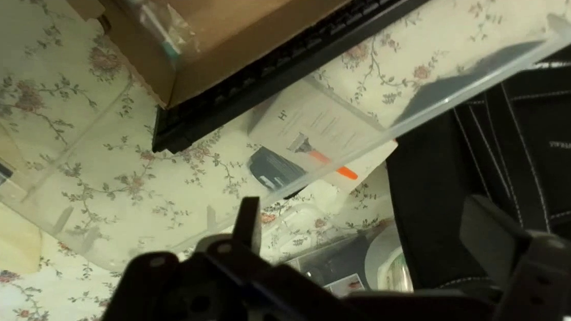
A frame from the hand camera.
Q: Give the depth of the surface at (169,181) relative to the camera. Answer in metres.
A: 0.607 m, roughly.
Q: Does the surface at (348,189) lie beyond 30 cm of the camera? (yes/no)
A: yes
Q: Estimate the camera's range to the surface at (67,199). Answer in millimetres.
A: The camera is 597 mm from the surface at (67,199).
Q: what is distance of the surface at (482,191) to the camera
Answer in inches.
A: Estimated at 18.7 in.
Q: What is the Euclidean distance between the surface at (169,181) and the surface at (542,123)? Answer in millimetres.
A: ~558 mm
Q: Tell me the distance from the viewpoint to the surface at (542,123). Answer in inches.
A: It's 20.5 in away.
